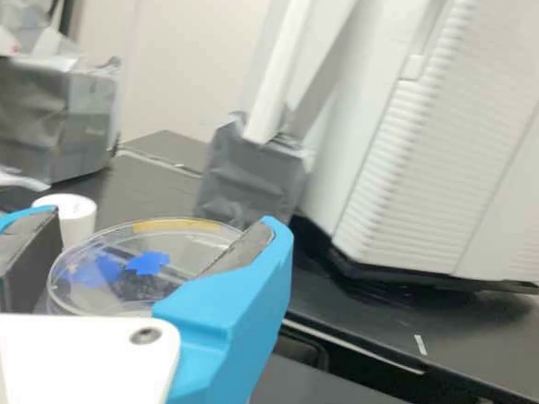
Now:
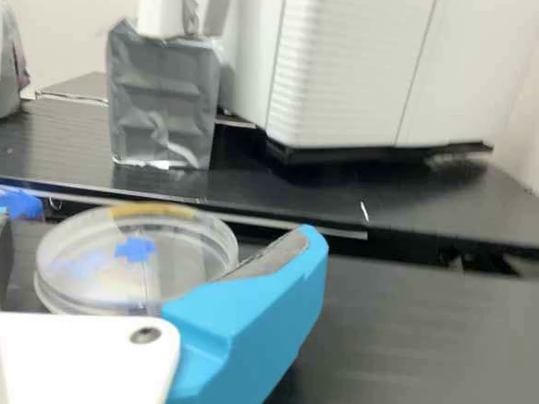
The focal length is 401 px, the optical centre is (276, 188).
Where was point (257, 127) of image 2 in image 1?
[324, 232]
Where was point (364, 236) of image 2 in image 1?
[418, 370]
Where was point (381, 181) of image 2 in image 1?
[433, 308]
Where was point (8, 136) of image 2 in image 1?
[97, 193]
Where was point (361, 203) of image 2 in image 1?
[416, 334]
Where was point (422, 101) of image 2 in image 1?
[485, 239]
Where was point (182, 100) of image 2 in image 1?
[264, 197]
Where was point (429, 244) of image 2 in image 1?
[481, 394]
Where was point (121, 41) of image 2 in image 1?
[226, 139]
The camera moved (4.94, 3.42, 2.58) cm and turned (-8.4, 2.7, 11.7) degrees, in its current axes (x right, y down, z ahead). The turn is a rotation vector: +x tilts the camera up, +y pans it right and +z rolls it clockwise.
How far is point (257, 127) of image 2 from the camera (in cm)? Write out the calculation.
Match in image 1: (324, 232)
Lens distortion: small
With the camera's turn undone = (324, 232) rotated by (8.4, -2.7, -11.7) degrees = (307, 165)
Parallax in x = 307 - 257 = 50 px
Pixels from centre = 307 - 276 = 31 px
Depth = (focal length * move right - pixels from centre * move ahead) / parallax = (401 * 4.94 - 31 * 2.58) / 50 = (1980.94 - 79.98) / 50 = 1900.96 / 50 = 38.0 cm
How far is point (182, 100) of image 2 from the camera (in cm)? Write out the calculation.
Match in image 1: (264, 197)
Lens distortion: small
With the camera's turn undone = (264, 197) rotated by (8.4, -2.7, -11.7) degrees = (241, 143)
Parallax in x = 241 - 182 = 59 px
Pixels from centre = 241 - 276 = -35 px
Depth = (focal length * move right - pixels from centre * move ahead) / parallax = (401 * 4.94 - (-35) * 2.58) / 59 = (1980.94 - (-90.3)) / 59 = 2071.24 / 59 = 35.1 cm
